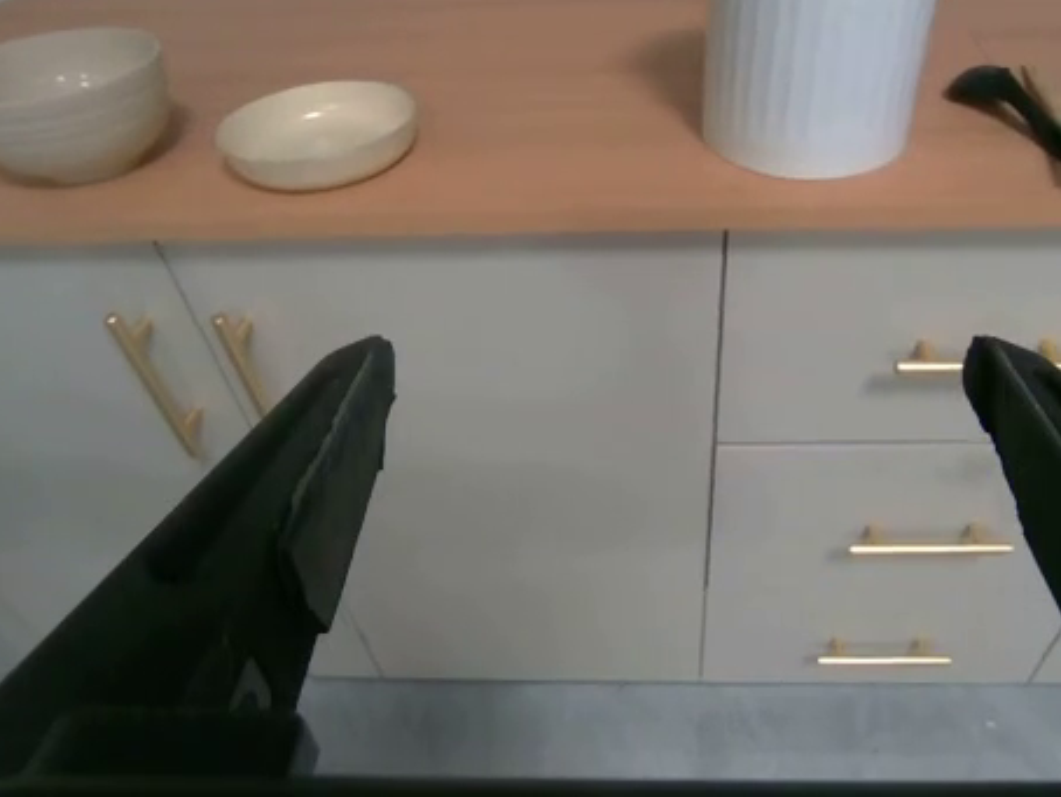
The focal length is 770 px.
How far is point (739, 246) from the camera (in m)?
0.532
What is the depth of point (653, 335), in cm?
59.0
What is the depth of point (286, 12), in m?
0.744
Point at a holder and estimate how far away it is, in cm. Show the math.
Pixel: (814, 54)
Edges: (704, 67), (921, 67)
Span in pixels = 921 - 704 = 217 px
Physical span ~ 14.1 cm
Depth = focal length * physical span / span in pixels = 770 * 14.1 / 217 = 50.0 cm
